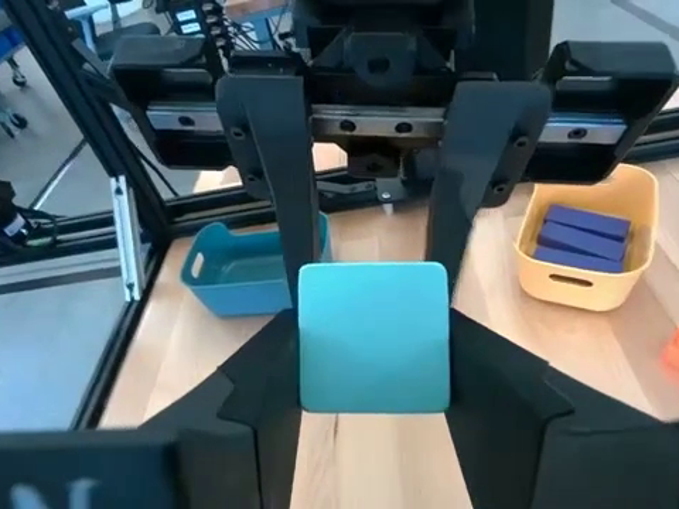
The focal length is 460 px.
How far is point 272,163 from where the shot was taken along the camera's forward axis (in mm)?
149

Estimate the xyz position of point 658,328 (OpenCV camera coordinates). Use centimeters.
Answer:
(26.3, 6.1, 37.9)

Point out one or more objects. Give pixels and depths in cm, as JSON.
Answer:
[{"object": "block", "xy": [374, 337], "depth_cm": 9.3}, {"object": "yellow tray", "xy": [584, 233], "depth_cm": 44.1}]

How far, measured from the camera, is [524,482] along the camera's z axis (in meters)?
0.07

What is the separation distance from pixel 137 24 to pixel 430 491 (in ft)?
10.30

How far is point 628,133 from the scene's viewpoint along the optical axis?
172 mm

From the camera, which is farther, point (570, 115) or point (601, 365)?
point (601, 365)

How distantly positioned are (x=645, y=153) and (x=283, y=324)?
57.6cm

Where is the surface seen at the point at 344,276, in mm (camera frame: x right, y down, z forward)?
(1, 5, 95)

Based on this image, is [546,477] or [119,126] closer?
[546,477]

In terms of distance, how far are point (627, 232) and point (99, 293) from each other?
1933 millimetres

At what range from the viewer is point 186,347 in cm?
47.2

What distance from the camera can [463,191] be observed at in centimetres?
13.8

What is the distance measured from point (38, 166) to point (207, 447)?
11.214 feet

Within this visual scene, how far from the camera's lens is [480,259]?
0.47 metres

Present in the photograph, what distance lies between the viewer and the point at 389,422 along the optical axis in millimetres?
367

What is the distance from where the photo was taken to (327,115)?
0.514ft

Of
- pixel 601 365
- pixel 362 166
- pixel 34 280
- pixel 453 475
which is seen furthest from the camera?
pixel 34 280
